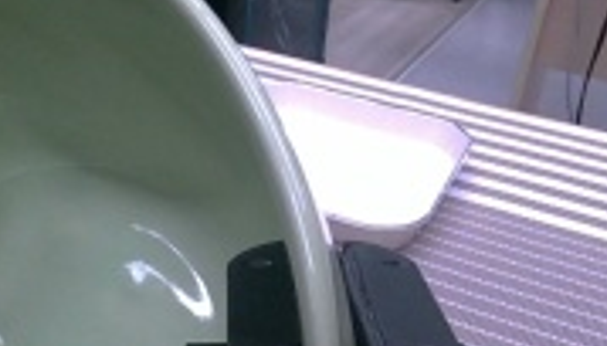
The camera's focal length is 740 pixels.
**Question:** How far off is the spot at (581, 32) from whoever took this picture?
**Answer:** 1596 millimeters

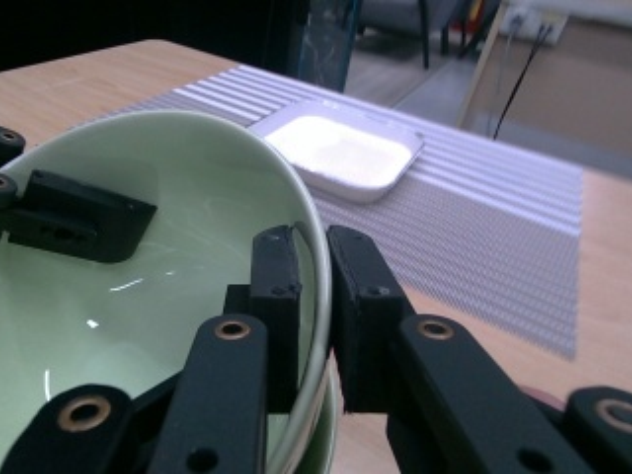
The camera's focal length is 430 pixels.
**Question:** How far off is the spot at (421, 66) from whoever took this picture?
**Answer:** 3046 millimeters

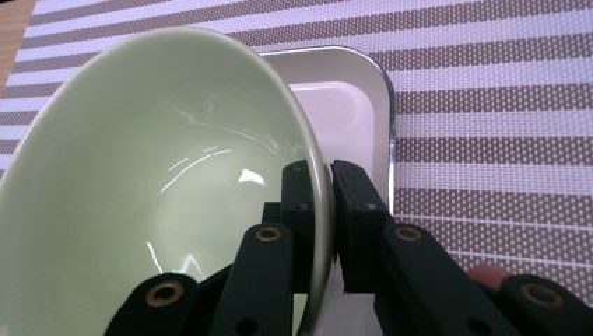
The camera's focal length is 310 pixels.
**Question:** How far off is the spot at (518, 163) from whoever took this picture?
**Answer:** 120 millimeters

